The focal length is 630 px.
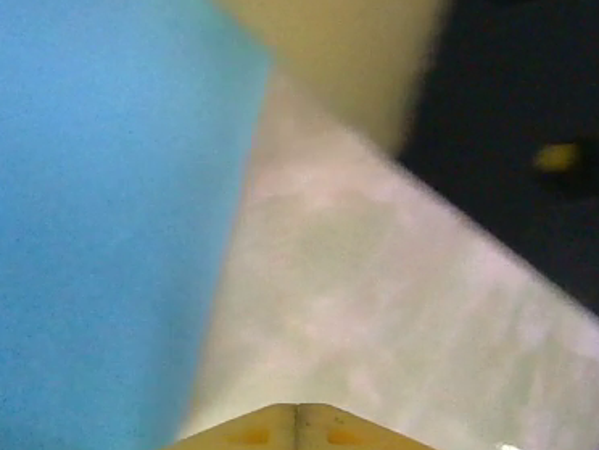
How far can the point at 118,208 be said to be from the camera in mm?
79

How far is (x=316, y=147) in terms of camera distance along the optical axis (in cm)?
10.3

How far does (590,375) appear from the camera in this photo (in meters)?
0.254

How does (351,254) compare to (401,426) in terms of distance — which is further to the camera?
(401,426)

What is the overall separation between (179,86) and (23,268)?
0.096 ft

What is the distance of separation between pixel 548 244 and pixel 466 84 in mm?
16

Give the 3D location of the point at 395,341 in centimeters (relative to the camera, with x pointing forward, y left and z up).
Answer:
(13.8, -2.1, -2.5)

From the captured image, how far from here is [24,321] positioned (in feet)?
0.245

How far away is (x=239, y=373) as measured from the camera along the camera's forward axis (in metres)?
0.104

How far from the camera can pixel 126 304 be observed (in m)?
0.085

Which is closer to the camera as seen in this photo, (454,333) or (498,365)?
(454,333)

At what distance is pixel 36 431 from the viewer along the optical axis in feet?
0.263

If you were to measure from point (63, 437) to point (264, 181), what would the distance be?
4.5 cm

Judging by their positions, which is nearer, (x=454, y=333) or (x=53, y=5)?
(x=53, y=5)

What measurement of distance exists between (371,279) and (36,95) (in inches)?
2.95

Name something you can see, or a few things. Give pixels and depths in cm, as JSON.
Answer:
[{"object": "blue sheet", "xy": [16, 233], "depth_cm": 7.1}]

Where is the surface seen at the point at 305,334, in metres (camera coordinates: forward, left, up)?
(0.114, -0.001, -0.020)

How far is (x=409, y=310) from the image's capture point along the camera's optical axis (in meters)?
0.138
